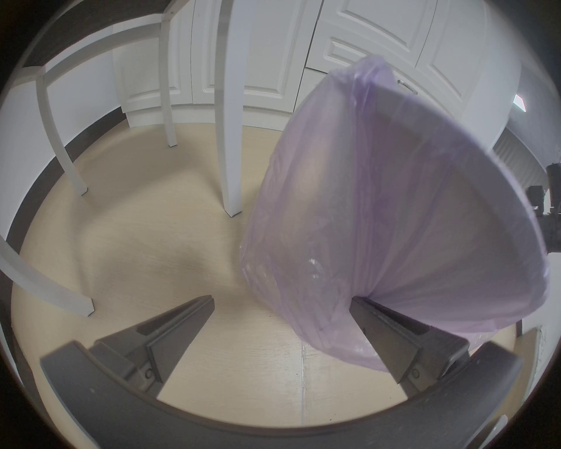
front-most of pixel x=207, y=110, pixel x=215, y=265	pixel x=215, y=265
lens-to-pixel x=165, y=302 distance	17.4 cm
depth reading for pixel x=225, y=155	17.9 cm
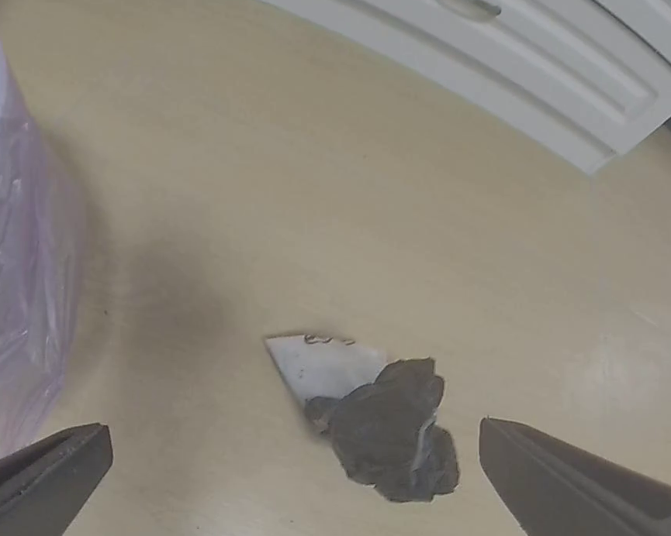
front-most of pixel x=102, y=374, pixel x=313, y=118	pixel x=102, y=374
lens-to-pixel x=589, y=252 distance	62.9 cm
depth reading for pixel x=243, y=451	33.8 cm
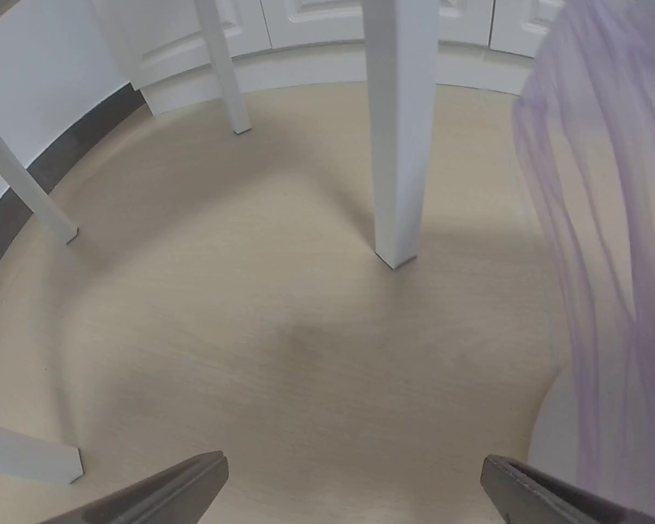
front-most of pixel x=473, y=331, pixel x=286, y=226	pixel x=473, y=331
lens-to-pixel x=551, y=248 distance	21.4 cm
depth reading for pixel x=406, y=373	16.6 cm
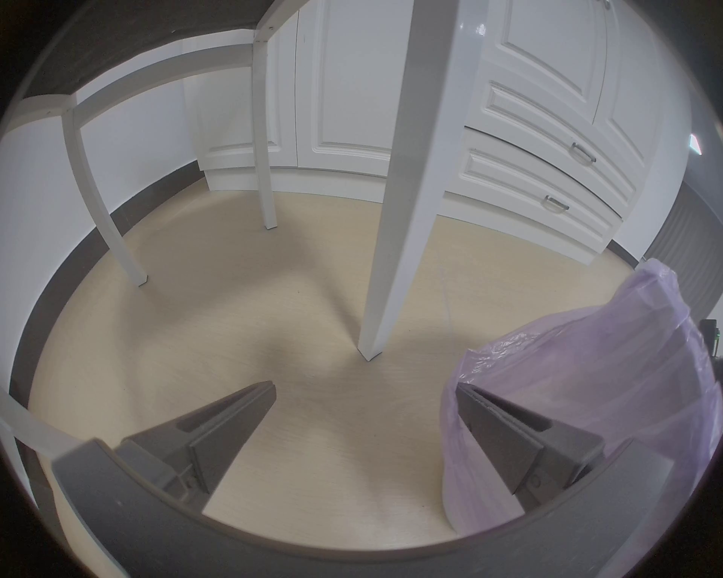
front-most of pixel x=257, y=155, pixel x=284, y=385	pixel x=284, y=385
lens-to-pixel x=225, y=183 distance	55.5 cm
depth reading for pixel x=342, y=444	17.6 cm
